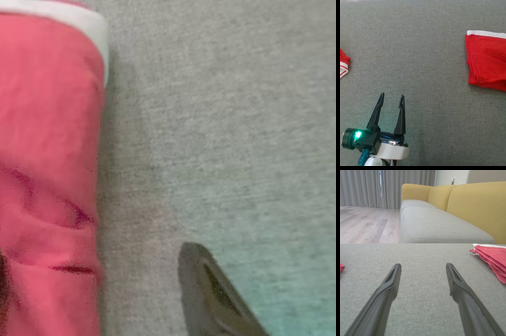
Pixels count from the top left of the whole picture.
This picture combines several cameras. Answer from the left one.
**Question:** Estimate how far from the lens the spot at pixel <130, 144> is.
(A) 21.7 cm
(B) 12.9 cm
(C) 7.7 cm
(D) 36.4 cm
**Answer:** B

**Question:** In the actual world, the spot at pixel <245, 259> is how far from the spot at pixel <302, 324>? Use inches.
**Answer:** 0.7 in

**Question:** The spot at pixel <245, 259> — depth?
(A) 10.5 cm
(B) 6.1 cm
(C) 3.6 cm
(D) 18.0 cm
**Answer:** A

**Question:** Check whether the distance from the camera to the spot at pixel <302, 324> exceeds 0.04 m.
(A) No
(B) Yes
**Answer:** B

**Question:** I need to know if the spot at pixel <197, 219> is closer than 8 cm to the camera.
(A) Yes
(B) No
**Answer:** B

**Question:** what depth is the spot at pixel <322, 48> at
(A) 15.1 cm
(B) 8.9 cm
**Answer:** A

